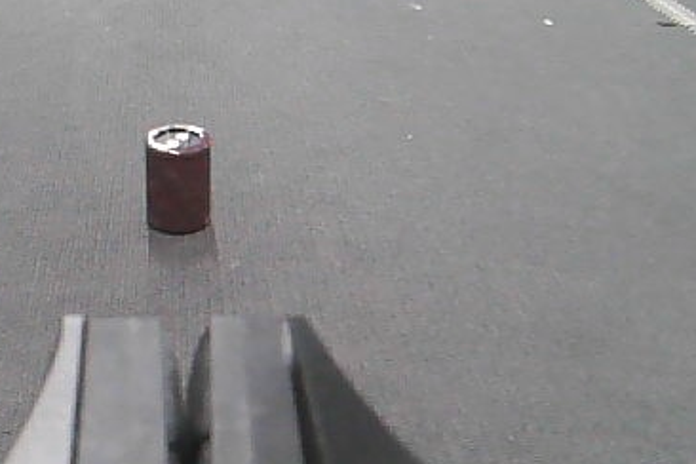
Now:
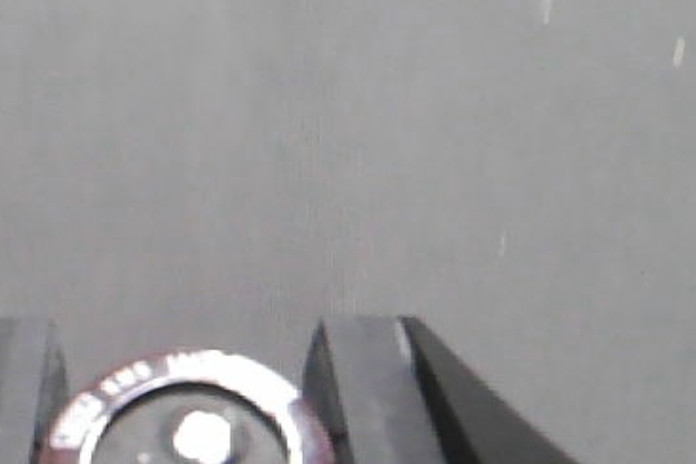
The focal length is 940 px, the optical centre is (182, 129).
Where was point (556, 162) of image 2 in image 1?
[452, 92]
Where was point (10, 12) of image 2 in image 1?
out of view
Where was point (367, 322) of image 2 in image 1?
on the gripper
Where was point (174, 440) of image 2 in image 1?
moved
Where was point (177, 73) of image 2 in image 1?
[59, 61]
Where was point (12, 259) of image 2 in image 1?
out of view
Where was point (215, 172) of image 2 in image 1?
[104, 117]
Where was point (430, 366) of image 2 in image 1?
on the gripper
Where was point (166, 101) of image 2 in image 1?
[48, 78]
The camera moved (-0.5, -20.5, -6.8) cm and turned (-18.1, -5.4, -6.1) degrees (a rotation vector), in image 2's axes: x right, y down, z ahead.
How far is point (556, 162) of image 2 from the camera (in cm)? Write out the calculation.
In image 1: (452, 92)
Lens distortion: small
Corrected for the turn = (452, 92) rotated by (18.1, 5.4, 6.1) degrees = (591, -188)
Parallax in y = -188 - 162 = -350 px
Pixels from centre = -188 - 129 = -317 px
Depth = (focal length · move down - pixels from centre · move ahead) / parallax = (940 · (-20.5) - (-317) · (-6.8)) / (-350) = (-19270 - 2155.6) / (-350) = -21425.6 / (-350) = 61.2 cm
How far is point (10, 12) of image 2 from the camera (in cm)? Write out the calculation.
In image 1: out of view, so can't triangulate
Depth ≈ 69.2 cm
